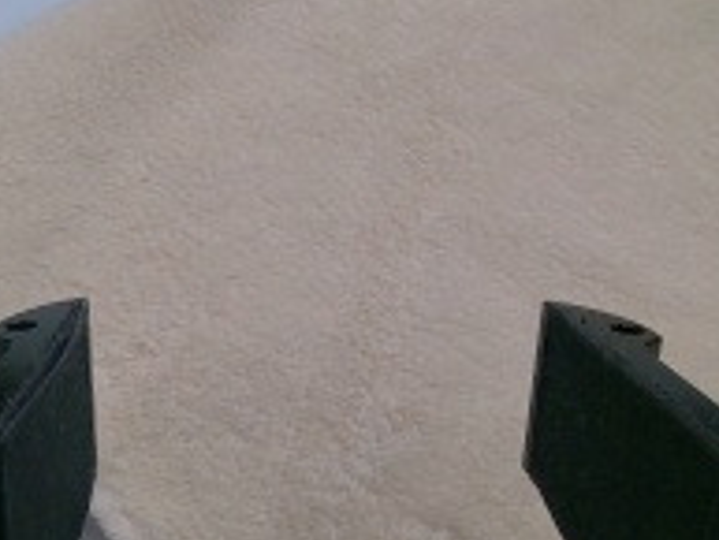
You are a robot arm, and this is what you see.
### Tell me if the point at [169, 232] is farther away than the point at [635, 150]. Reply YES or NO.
NO

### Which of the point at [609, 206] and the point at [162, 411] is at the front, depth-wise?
point at [162, 411]

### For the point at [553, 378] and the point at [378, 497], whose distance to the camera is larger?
point at [378, 497]

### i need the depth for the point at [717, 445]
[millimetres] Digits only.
75

